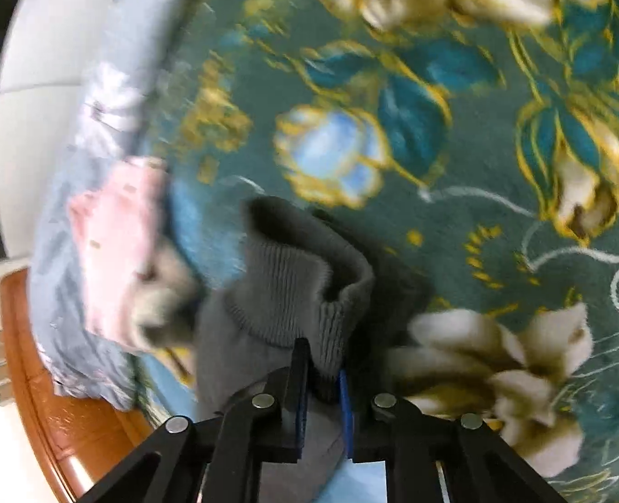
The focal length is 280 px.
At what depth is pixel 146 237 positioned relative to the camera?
291 millimetres

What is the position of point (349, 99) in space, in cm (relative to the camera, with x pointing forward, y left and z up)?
(15.2, -2.4, 9.3)

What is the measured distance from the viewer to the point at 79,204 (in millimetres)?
374

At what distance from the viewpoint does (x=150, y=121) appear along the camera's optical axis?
0.345 metres

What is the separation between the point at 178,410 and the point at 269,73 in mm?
700

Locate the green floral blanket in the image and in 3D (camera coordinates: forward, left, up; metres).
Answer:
(517,179), at (0.103, -0.097, 0.036)

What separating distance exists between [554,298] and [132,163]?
1.507 ft

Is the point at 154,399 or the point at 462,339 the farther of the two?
the point at 154,399

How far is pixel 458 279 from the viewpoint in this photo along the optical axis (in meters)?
0.130

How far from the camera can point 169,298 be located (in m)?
0.257

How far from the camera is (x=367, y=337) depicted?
168mm

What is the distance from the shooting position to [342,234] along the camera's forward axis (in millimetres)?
172

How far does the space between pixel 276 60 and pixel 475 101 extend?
150mm

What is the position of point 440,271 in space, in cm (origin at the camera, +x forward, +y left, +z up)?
(13.6, -6.9, -1.0)

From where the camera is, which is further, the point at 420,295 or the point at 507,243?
the point at 420,295

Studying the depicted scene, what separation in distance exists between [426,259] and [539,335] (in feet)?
0.251

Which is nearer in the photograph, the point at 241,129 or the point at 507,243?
the point at 507,243

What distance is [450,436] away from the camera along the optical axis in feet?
0.191
